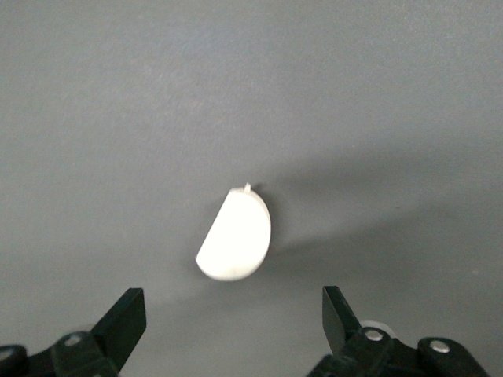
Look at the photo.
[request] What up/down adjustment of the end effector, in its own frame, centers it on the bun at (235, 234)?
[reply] It's 0.03 m up.
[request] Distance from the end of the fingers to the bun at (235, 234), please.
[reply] Estimated at 0.07 m.
